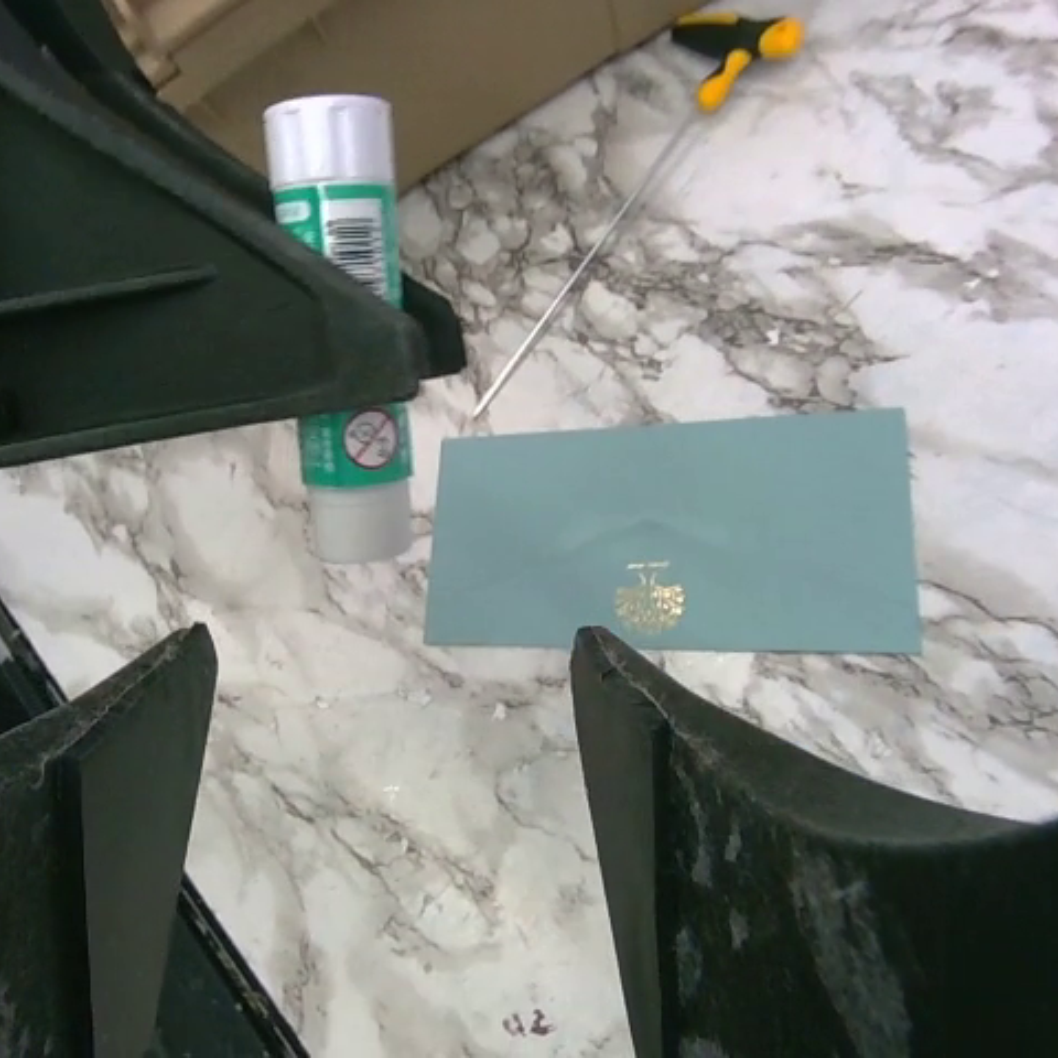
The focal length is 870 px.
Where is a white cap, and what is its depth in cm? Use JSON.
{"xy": [320, 137], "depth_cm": 12.9}
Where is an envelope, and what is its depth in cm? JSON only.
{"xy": [748, 534], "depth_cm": 39.2}
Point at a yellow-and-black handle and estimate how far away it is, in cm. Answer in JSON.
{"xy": [728, 38], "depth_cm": 45.4}
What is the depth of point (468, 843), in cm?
40.0
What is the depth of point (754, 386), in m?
0.412
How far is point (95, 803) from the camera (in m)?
0.098
